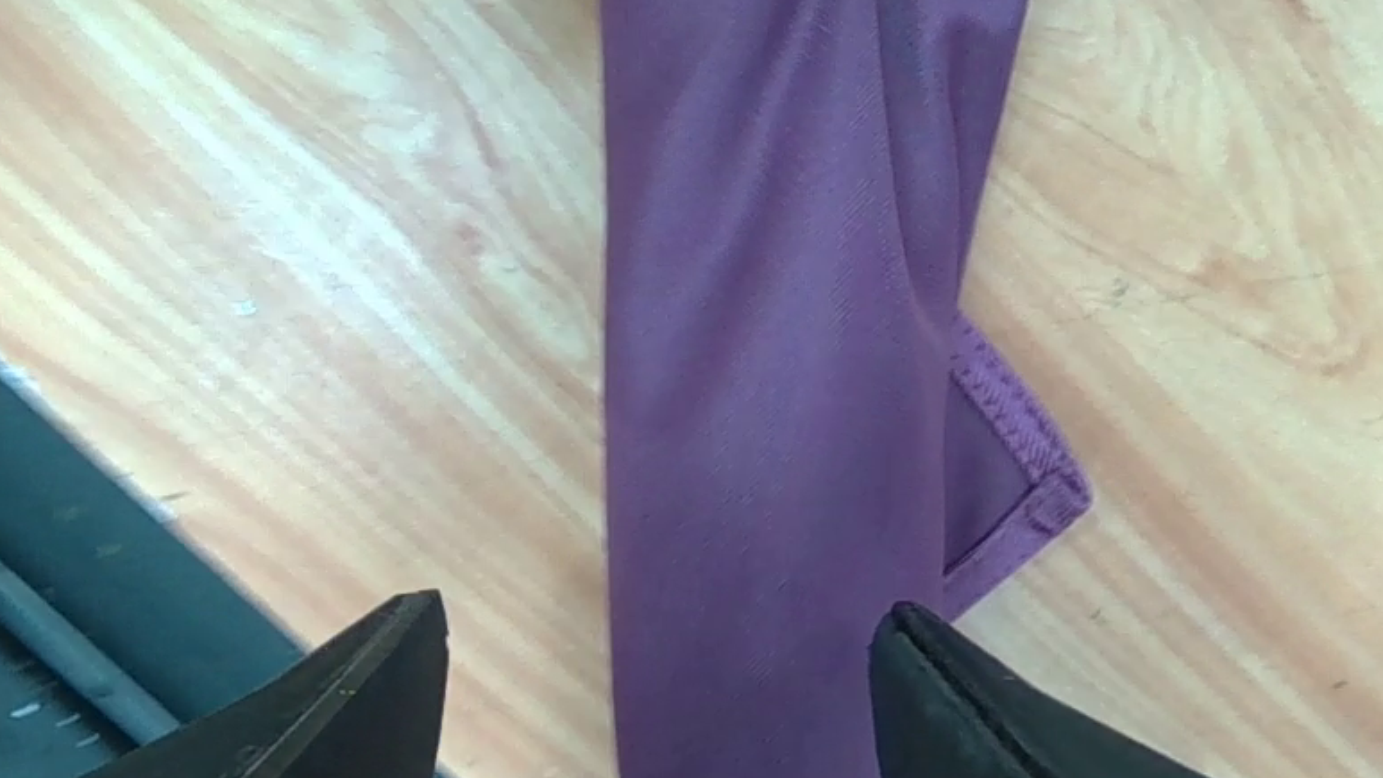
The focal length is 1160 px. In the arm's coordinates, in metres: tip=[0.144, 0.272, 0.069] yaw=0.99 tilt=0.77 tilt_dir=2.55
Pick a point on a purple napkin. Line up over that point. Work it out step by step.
Purple napkin: pixel (841, 471)
Spot straight below the gripper: (653, 569)
Offset right in the image ≈ 0.031 m
Offset up in the image ≈ 0.017 m
Image right, in the arm's axes = (cos(yaw), sin(yaw)) = (cos(0.99), sin(0.99)) = (0.549, 0.836)
Image up, in the arm's axes = (-sin(yaw), cos(yaw)) = (-0.836, 0.549)
Move = offset right × image right + offset up × image up = 0.031 × (0.549, 0.836) + 0.017 × (-0.836, 0.549) = (0.003, 0.035) m
Target = tip + move = (0.144, 0.272) + (0.003, 0.035) = (0.147, 0.307) m
Length of the move = √(0.003² + 0.035²) = 0.035 m
Lined up to begin with (within 0.02 m)? 0.035 ≥ 0.02, so no
